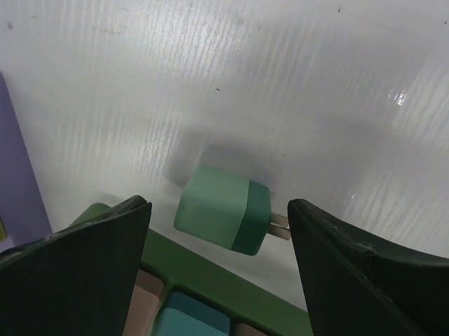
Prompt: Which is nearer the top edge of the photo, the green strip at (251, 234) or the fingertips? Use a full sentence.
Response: The fingertips are closer to the top edge than the green strip at (251, 234).

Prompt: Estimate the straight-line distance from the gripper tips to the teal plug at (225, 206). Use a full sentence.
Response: The distance from the fingertips to the teal plug at (225, 206) is 17 millimeters.

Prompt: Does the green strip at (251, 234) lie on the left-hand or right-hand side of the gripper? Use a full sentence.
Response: With respect to the fingers, the green strip at (251, 234) is located on the right.

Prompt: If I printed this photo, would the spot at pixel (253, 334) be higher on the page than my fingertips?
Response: No.

